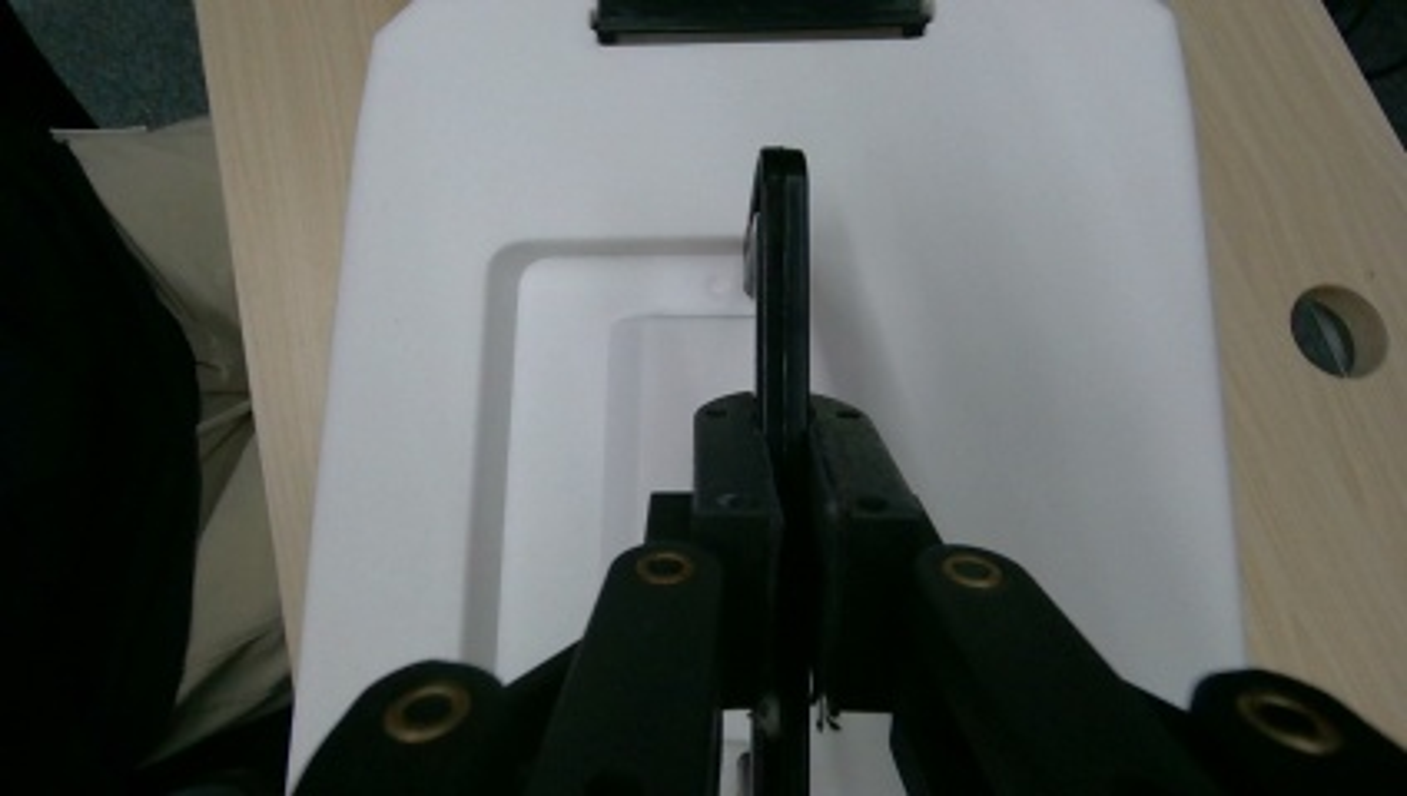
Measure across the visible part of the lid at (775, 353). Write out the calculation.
Actual span: about 18.0 cm
Endpoints: (330, 388), (1213, 319)
Span in the image = sqrt((1213 - 330)^2 + (388 - 319)^2) = 886 px
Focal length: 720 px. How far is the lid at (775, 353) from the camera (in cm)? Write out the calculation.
Distance = focal length * actual span / span in the image = 720 * 18.0 / 886 = 14.6 cm
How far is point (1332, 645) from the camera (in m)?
0.32
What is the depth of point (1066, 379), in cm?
14.3
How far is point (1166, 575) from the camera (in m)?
0.13
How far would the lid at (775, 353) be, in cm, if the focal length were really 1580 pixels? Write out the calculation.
Distance = focal length * actual span / span in the image = 1580 * 18.0 / 886 = 32.1 cm
